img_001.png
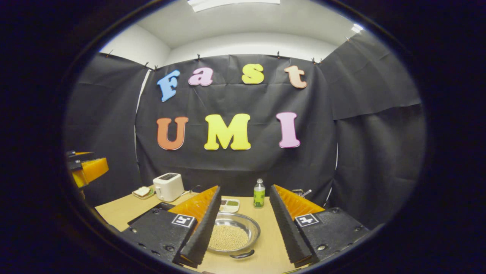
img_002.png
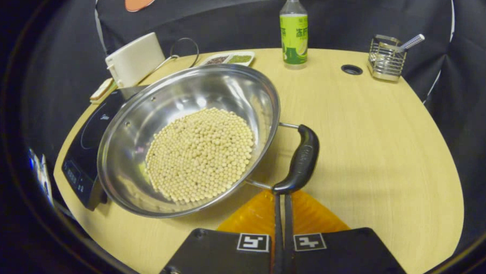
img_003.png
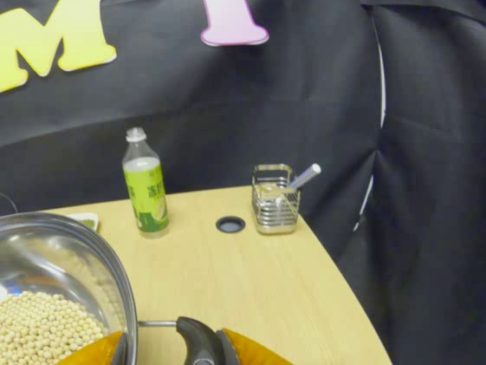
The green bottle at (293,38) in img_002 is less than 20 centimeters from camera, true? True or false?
False.
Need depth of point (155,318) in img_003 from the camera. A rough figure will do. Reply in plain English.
Point (155,318) in img_003 sits about 31 centimeters away.
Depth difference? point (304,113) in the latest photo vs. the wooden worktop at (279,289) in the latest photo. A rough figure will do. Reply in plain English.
37 centimeters more distance.
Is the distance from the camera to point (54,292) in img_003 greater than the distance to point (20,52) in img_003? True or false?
False.
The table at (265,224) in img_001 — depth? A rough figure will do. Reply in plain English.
44 centimeters.
